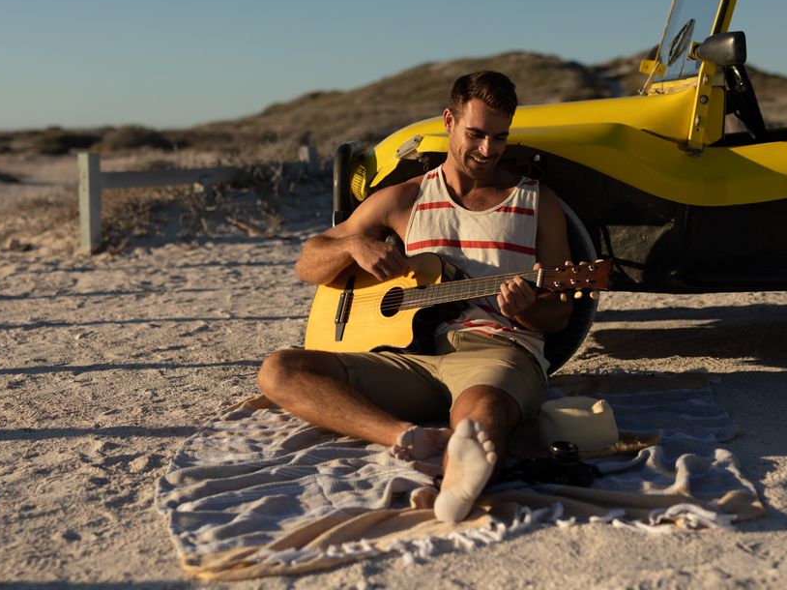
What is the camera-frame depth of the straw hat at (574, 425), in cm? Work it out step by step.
Edge pixels: (538, 425), (617, 426)
Physical size parallel to the image plane ≈ 31.3 cm
Size in the image = √((617 - 538)² + (426 - 425)²) = 79 px
Focal length ≈ 980 px
Depth = focal length × physical size / size in the image = 980 × 31.3 / 79 = 388.3 cm
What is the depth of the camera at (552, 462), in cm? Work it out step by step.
Edge pixels: (505, 469), (600, 474)
Physical size parallel to the image plane ≈ 34.6 cm
Size in the image = √((600 - 505)² + (474 - 469)²) = 95 px
Depth = focal length × physical size / size in the image = 980 × 34.6 / 95 = 356.9 cm
